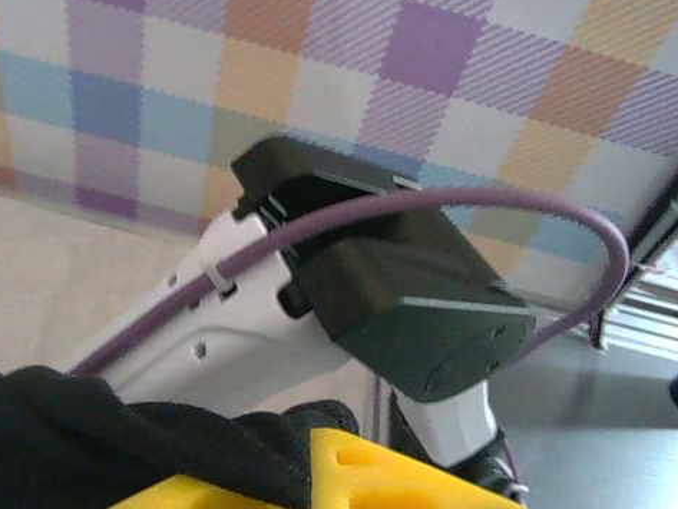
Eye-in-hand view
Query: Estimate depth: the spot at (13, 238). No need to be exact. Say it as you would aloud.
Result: Sixty-four centimetres
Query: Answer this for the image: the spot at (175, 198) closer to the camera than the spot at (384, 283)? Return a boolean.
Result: False
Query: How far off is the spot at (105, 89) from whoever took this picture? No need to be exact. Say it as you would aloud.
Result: Sixty-six centimetres
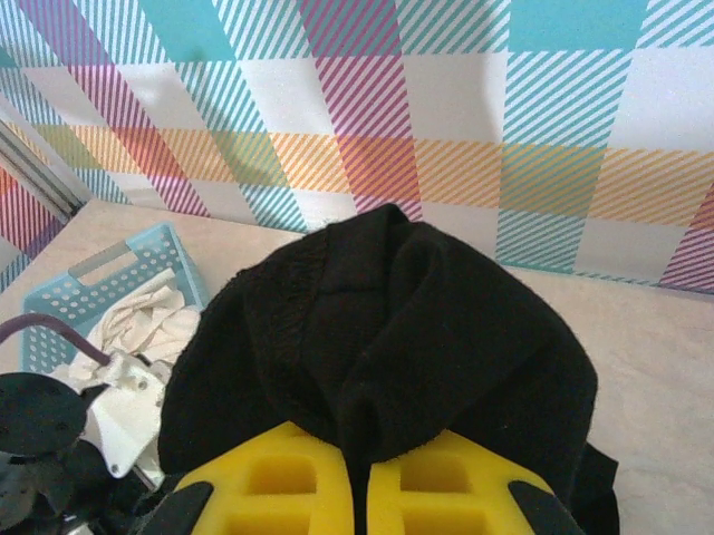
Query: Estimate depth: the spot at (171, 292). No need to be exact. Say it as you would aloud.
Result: Fifty-eight centimetres
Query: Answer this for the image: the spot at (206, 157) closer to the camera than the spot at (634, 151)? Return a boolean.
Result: False
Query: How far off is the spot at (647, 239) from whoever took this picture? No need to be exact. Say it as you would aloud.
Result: Forty-four centimetres
